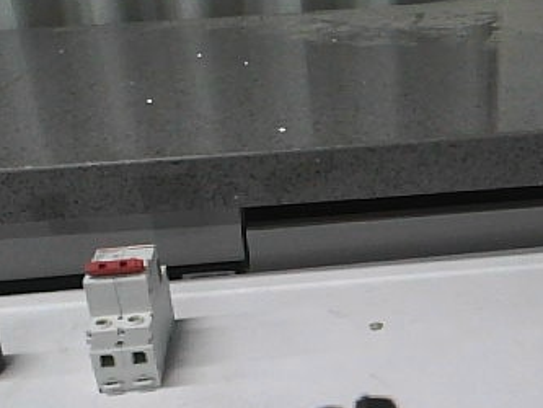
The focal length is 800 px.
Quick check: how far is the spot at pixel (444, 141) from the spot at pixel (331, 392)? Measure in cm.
I get 19.6 cm.
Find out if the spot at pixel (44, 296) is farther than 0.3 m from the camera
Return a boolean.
True
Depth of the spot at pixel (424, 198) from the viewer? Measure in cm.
59.1 cm, roughly.
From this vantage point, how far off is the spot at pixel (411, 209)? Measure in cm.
Looks like 58.7 cm.
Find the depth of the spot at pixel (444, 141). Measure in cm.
54.4 cm or so.
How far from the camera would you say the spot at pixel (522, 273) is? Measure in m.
Estimated at 0.556 m.
